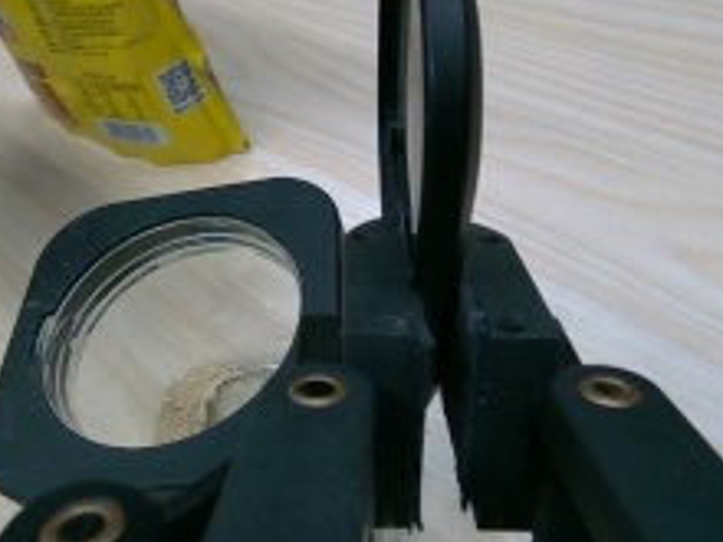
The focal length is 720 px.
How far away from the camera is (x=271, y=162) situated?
0.962ft

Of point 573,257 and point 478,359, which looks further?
point 573,257

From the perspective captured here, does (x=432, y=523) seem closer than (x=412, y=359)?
No

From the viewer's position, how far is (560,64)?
29.8 cm

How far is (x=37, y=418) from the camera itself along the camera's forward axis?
0.406 feet

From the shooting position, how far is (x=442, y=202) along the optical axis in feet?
0.254

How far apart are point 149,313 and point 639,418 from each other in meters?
0.215

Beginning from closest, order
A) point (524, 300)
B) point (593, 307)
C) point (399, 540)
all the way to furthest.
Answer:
1. point (524, 300)
2. point (399, 540)
3. point (593, 307)

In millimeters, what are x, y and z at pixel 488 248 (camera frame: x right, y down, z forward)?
(17, -3, 97)

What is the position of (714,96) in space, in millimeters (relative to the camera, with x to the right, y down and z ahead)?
(136, -67, 271)

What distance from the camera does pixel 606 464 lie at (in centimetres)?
6.2

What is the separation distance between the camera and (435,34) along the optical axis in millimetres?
69

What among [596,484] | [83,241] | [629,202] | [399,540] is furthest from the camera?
[629,202]

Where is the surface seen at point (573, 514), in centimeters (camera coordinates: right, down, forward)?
(2.1, 2.3, 7.0)

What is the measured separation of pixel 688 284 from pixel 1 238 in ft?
0.864

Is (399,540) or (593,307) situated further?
(593,307)

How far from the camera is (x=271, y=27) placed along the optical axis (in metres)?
0.352

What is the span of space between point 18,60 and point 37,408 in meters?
0.215

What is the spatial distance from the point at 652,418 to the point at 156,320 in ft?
0.696

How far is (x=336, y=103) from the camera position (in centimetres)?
30.9

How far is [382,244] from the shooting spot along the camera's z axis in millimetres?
106

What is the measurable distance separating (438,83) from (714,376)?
0.173 metres

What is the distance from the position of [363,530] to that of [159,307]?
0.709 ft
